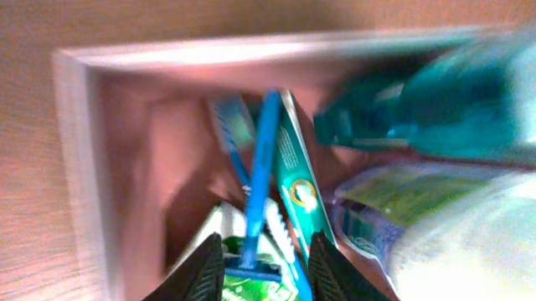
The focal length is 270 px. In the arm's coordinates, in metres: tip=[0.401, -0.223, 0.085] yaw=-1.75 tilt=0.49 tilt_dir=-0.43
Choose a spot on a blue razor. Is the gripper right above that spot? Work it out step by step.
Blue razor: pixel (260, 167)
Going straight down, the gripper lands at: (253, 212)
Gap right in the image ≈ 0.005 m
Gap up in the image ≈ 0.025 m
Image right, in the arm's axes = (cos(yaw), sin(yaw)) = (cos(-1.75), sin(-1.75)) = (-0.178, -0.984)
Image up, in the arm's axes = (-sin(yaw), cos(yaw)) = (0.984, -0.178)
Move = gap right × image right + gap up × image up = 0.005 × (-0.178, -0.984) + 0.025 × (0.984, -0.178) = (0.024, -0.009) m
New position = tip + move = (0.401, -0.223) + (0.024, -0.009) = (0.425, -0.232) m
Distance to move = √(0.024² + (-0.009)²) = 0.026 m
Lined up (within 0.02 m)? 0.026 ≥ 0.02, so no
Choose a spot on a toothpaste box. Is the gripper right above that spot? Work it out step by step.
Toothpaste box: pixel (298, 188)
Going straight down, the gripper lands at: (253, 212)
Gap right in the image ≈ 0.028 m
Gap up in the image ≈ 0.013 m
Image right, in the arm's axes = (cos(yaw), sin(yaw)) = (cos(-1.75), sin(-1.75)) = (-0.178, -0.984)
Image up, in the arm's axes = (-sin(yaw), cos(yaw)) = (0.984, -0.178)
Move = gap right × image right + gap up × image up = 0.028 × (-0.178, -0.984) + 0.013 × (0.984, -0.178) = (0.008, -0.030) m
New position = tip + move = (0.401, -0.223) + (0.008, -0.030) = (0.409, -0.253) m
Distance to move = √(0.008² + (-0.030)²) = 0.031 m
Lined up (within 0.02 m)? 0.031 ≥ 0.02, so no
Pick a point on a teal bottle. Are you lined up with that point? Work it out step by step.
Teal bottle: pixel (435, 99)
Going straight down, the gripper lands at: (253, 212)
Gap right in the image ≈ 0.053 m
Gap up in the image ≈ 0.051 m
Image right, in the arm's axes = (cos(yaw), sin(yaw)) = (cos(-1.75), sin(-1.75)) = (-0.178, -0.984)
Image up, in the arm's axes = (-sin(yaw), cos(yaw)) = (0.984, -0.178)
Move = gap right × image right + gap up × image up = 0.053 × (-0.178, -0.984) + 0.051 × (0.984, -0.178) = (0.041, -0.061) m
New position = tip + move = (0.401, -0.223) + (0.041, -0.061) = (0.442, -0.284) m
Distance to move = √(0.041² + (-0.061)²) = 0.073 m
Lined up (within 0.02 m)? 0.073 ≥ 0.02, so no
